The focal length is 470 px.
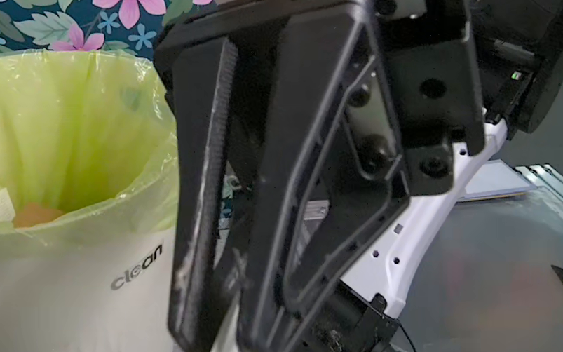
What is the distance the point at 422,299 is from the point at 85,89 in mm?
511

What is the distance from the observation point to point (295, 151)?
0.12 meters

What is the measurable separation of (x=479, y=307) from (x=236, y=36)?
2.130ft

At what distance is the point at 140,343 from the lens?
0.40 meters

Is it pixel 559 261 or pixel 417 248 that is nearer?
pixel 417 248

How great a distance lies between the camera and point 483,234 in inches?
32.20

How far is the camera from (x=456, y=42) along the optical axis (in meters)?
0.14

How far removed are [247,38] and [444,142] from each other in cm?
7.0

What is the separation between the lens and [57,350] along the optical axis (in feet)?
1.11

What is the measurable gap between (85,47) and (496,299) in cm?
64.1

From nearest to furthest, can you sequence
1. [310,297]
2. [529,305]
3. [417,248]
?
1. [310,297]
2. [417,248]
3. [529,305]

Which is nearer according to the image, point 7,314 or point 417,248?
point 7,314

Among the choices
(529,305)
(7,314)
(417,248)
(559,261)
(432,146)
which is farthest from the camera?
(559,261)

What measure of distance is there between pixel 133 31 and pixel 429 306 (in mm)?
523

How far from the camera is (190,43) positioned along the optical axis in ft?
0.48

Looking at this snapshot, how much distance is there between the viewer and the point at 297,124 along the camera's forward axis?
120 mm

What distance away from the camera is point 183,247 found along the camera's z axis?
120 millimetres

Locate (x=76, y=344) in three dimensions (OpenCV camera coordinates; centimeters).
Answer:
(-15.4, 11.6, 34.5)

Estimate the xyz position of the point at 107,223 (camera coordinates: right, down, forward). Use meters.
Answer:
(-0.113, 0.028, 0.292)

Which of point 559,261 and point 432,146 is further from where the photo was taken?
point 559,261

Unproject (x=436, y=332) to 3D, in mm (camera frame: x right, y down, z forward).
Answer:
(189, 181, 654)

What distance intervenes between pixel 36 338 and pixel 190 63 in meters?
0.27

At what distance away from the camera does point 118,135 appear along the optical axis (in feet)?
1.53
